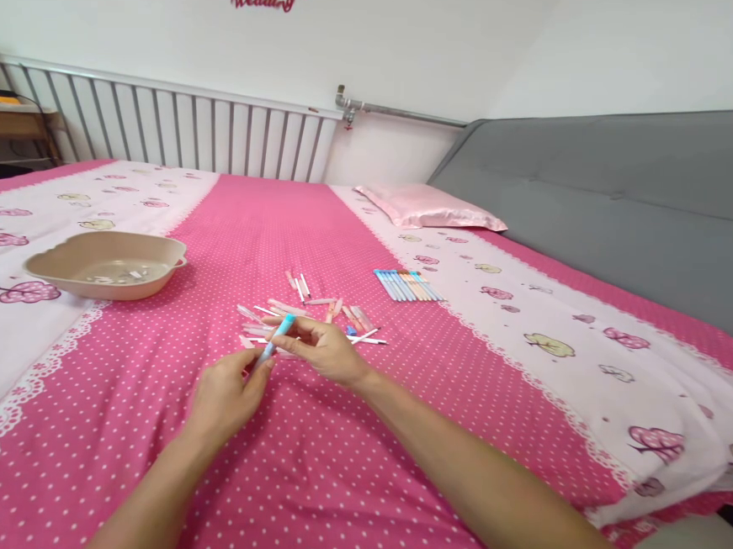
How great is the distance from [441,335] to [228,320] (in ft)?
1.298

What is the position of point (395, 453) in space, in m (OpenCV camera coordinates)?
(0.031, 0.263, 0.303)

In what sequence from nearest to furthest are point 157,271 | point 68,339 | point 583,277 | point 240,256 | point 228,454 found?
point 228,454, point 68,339, point 157,271, point 240,256, point 583,277

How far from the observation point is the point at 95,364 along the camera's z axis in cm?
25.8

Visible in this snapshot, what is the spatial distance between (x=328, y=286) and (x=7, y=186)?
118.2cm

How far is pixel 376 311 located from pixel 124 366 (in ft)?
1.421

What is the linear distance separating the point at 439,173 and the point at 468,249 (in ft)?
3.675

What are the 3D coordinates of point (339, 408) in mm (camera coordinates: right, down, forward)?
(-33, 220, 323)

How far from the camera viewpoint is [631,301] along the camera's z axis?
3.057 feet

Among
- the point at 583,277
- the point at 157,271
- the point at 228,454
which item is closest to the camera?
the point at 228,454

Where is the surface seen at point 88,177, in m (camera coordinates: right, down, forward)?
(-1.162, -0.557, 0.889)

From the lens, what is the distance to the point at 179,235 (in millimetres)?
632

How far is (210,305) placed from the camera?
42.5 cm

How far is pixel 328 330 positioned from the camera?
28.7 cm

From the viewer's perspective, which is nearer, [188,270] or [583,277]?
[188,270]

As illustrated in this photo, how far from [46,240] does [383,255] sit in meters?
0.867

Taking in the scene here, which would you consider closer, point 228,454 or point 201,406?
point 201,406

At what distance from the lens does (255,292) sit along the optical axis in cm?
50.3

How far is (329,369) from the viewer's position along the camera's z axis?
0.865ft

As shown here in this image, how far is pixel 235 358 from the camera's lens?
243 millimetres

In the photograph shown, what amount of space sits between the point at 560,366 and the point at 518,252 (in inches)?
29.12

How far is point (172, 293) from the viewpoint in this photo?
422 millimetres

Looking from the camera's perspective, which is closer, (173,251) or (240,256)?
(173,251)
